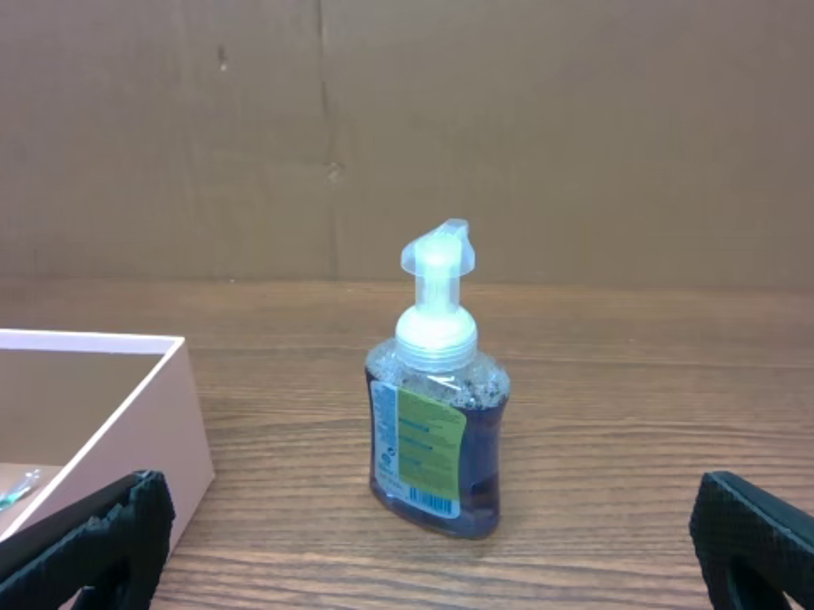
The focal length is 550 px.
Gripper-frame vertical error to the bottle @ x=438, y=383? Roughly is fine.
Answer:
3 in down
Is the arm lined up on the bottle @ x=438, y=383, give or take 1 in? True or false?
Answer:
False
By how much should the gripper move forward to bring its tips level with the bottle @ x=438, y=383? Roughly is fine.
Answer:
Roughly 6 in
